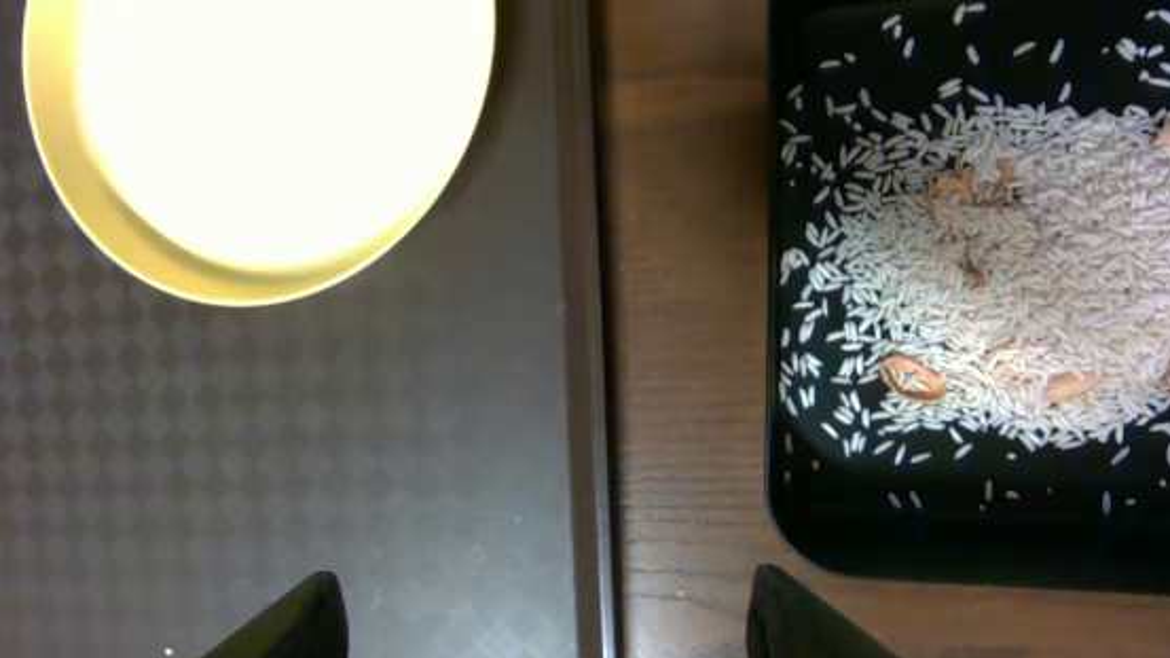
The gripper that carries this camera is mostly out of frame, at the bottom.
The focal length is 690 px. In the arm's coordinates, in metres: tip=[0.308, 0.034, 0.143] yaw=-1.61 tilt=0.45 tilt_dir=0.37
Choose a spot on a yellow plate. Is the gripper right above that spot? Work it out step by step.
Yellow plate: at (254, 123)
Where the gripper would land: (615, 469)
Error right in the picture ≈ -0.138 m
Error up in the picture ≈ 0.129 m
Picture right, in the arm's axes = (cos(yaw), sin(yaw)) = (cos(-1.61), sin(-1.61)) = (-0.039, -0.999)
Picture up, in the arm's axes = (-sin(yaw), cos(yaw)) = (0.999, -0.039)
Move = error right × picture right + error up × picture up = -0.138 × (-0.039, -0.999) + 0.129 × (0.999, -0.039) = (0.134, 0.133) m
Goal = tip + move = (0.308, 0.034) + (0.134, 0.133) = (0.442, 0.167) m
Length of the move = √(0.134² + 0.133²) = 0.189 m
Lined up (within 0.02 m)? 0.189 ≥ 0.02, so no
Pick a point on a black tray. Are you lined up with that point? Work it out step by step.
Black tray: at (1044, 540)
Where the gripper would land: (615, 469)
Error right in the picture ≈ 0.136 m
Error up in the picture ≈ -0.018 m
Picture right, in the arm's axes = (cos(yaw), sin(yaw)) = (cos(-1.61), sin(-1.61)) = (-0.039, -0.999)
Picture up, in the arm's axes = (-sin(yaw), cos(yaw)) = (0.999, -0.039)
Move = error right × picture right + error up × picture up = 0.136 × (-0.039, -0.999) + (-0.018) × (0.999, -0.039) = (-0.023, -0.135) m
Goal = tip + move = (0.308, 0.034) + (-0.023, -0.135) = (0.285, -0.101) m
Length of the move = √((-0.023)² + (-0.135)²) = 0.137 m
Lined up (within 0.02 m)? 0.137 ≥ 0.02, so no
